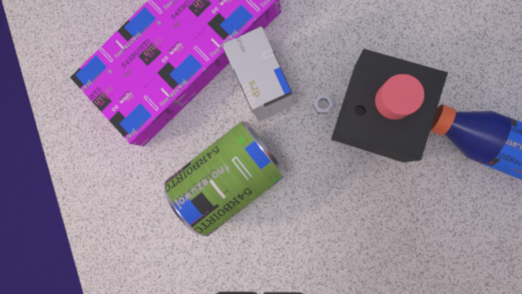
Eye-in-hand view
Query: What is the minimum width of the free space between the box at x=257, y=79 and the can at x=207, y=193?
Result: 0.4 in.
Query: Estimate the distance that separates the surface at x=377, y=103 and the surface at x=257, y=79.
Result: 4.6 in.
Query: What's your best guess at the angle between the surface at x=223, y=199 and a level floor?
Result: 31°.
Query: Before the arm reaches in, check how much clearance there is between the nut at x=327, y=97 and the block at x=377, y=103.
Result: 0.4 in.
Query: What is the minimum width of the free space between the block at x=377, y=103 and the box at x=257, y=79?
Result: 2.1 in.
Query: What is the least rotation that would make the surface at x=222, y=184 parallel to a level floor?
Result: 10°.
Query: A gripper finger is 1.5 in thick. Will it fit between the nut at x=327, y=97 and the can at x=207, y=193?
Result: Yes.
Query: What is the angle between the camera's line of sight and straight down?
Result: 7°.
